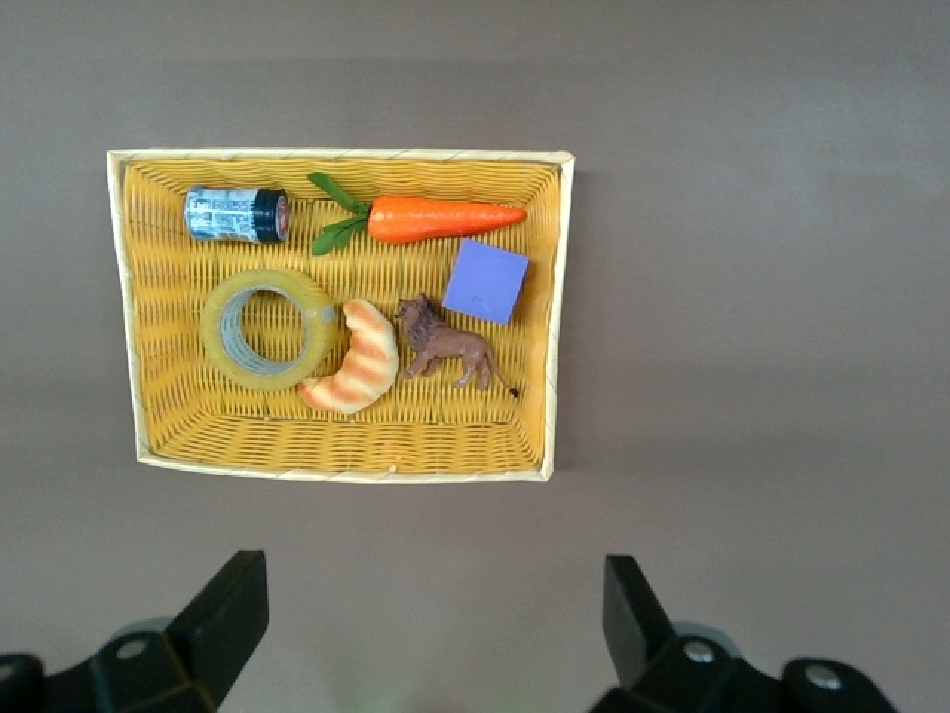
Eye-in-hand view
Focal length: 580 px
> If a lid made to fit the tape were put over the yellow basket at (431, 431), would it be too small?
Yes.
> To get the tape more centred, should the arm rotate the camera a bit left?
Yes.
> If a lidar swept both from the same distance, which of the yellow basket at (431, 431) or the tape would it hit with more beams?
The yellow basket.
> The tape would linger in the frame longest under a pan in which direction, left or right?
Left.
